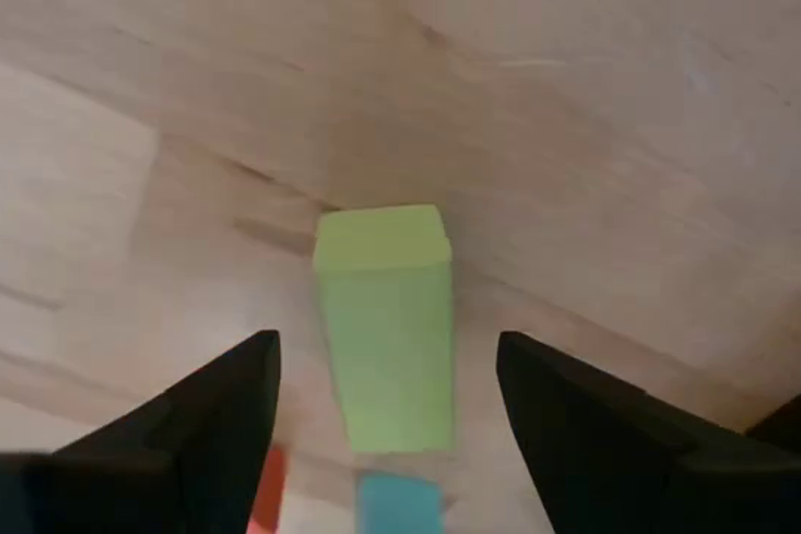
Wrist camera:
Please tell me how long the lime block at pixel (386, 327) is. In centimetres, please. Answer in JSON.
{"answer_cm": 6.5}
Which one's further back, the teal block at pixel (395, 502) or the lime block at pixel (386, 327)? Answer in JSON.
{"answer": "teal block"}
Let me know the depth of the red block at pixel (272, 482). In centimetres, please. Answer in JSON.
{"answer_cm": 16.3}
To grasp the lime block at pixel (386, 327), what opening width is needed in centimetres? Answer in JSON.
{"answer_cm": 2.8}
